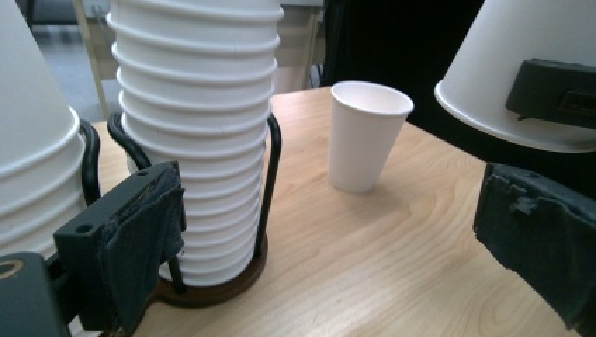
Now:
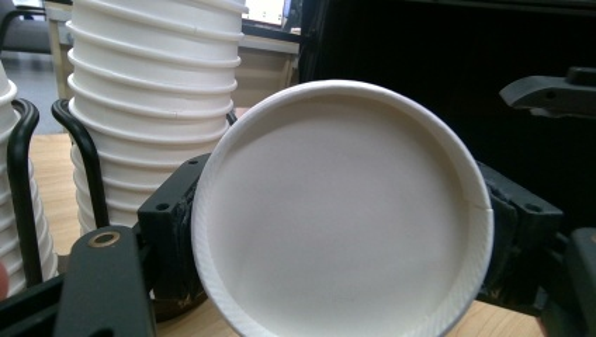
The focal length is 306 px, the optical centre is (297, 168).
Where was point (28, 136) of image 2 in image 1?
[96, 160]
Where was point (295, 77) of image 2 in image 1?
[321, 33]
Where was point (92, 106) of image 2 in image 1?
[144, 127]
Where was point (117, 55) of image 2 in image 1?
[163, 82]
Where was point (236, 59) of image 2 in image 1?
[274, 65]
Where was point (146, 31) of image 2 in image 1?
[189, 58]
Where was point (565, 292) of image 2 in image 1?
on the gripper
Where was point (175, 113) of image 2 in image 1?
[220, 130]
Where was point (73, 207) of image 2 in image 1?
hidden
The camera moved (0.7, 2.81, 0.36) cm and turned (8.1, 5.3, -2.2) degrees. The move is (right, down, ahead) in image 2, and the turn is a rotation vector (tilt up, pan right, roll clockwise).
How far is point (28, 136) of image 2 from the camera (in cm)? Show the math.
Match in image 1: (96, 160)
Lens distortion: small
Corrected for the turn = (96, 160) rotated by (-8.1, -5.3, 2.2) degrees = (51, 195)
Shift in y = 195 - 136 = 59 px
Pixels from centre = 195 - 168 = 27 px
Depth = (focal length * move down - pixels from centre * move ahead) / shift = (306 * 2.81 - 27 * 0.36) / 59 = (859.86 - 9.72) / 59 = 850.14 / 59 = 14.4 cm
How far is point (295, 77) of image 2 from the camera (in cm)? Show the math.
Match in image 1: (321, 33)
Lens distortion: small
Corrected for the turn = (321, 33) rotated by (-8.1, -5.3, 2.2) degrees = (296, 83)
Shift in y = 83 - 77 = 6 px, too small to triangulate
Depth: about 198.9 cm
